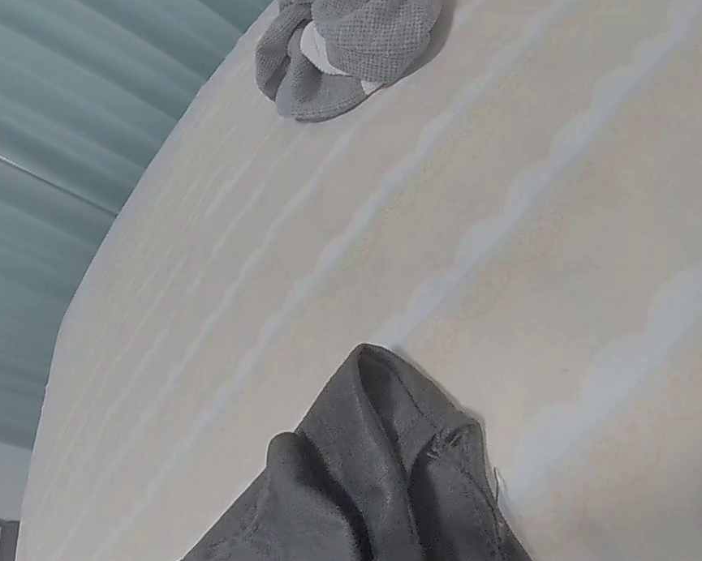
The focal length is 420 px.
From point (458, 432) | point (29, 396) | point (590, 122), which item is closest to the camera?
point (458, 432)

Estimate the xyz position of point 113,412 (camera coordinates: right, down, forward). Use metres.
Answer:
(-0.265, 0.135, 0.414)

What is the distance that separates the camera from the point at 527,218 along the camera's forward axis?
0.503 ft

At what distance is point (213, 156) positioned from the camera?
548 millimetres

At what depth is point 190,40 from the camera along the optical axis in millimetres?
1271

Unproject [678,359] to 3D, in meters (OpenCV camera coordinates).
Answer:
(0.089, 0.017, 0.094)

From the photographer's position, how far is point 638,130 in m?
0.136

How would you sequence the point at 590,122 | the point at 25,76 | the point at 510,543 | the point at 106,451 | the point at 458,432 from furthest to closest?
the point at 25,76 → the point at 106,451 → the point at 590,122 → the point at 458,432 → the point at 510,543

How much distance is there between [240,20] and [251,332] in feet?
4.540

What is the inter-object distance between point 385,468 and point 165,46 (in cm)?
152.7

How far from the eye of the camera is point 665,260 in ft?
0.359

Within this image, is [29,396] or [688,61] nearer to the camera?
[688,61]

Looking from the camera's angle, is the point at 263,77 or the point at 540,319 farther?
the point at 263,77

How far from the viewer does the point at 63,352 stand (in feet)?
3.175

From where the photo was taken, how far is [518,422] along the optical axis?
0.119 metres

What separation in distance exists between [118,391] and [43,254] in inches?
57.59

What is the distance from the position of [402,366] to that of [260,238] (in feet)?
0.621

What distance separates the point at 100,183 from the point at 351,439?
5.376 ft

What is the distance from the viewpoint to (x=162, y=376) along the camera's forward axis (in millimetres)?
341

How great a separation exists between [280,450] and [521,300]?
110mm

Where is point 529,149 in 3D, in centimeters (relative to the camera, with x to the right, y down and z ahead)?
(7.3, -5.7, 16.9)

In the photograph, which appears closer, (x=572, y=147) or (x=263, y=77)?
(x=572, y=147)

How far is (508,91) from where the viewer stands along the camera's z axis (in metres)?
0.196
